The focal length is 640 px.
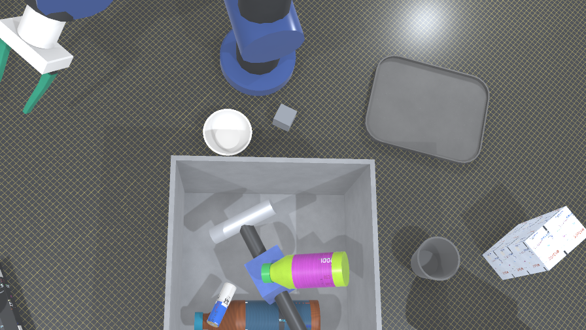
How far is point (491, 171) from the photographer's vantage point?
1.208 meters

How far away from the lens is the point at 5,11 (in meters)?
1.191

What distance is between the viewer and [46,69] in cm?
97.0

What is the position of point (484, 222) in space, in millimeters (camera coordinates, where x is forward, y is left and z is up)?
(1181, -353, -105)

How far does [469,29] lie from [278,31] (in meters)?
0.486

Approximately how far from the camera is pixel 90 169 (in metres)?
1.131

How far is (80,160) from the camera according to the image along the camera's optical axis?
1.133 meters

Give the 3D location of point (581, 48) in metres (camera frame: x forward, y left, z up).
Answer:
(1.297, -0.583, 0.236)

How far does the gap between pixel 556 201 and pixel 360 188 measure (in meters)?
0.432

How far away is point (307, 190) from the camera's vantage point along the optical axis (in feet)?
3.697

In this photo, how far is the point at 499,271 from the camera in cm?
114.2

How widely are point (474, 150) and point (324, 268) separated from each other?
44.8 cm

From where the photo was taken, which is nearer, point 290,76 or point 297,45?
point 297,45

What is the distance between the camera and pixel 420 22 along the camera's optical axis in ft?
4.181

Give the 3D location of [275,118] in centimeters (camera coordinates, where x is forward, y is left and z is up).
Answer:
(115.7, 3.1, 8.3)

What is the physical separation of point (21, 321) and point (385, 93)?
0.755 metres

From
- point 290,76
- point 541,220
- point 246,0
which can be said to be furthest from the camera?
point 290,76

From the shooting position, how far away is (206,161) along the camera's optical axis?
933 millimetres

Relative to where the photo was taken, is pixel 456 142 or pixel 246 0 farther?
pixel 456 142

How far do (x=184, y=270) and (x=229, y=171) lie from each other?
8.63 inches

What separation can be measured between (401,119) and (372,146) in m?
0.078

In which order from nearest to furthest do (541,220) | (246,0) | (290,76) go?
1. (246,0)
2. (541,220)
3. (290,76)

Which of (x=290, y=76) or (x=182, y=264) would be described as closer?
(x=182, y=264)
